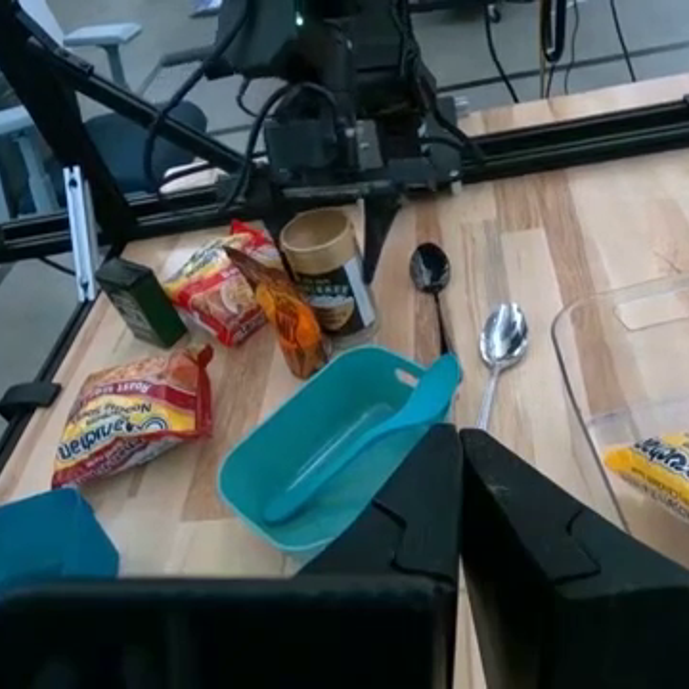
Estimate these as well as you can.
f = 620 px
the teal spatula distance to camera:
16 inches
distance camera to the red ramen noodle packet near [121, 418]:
19 inches
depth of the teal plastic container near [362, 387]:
19 inches
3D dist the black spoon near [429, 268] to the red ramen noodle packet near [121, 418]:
12 inches
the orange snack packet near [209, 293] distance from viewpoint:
23 inches
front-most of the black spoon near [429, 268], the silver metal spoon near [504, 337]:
The silver metal spoon
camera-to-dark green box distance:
22 inches
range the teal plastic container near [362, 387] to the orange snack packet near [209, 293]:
8 inches
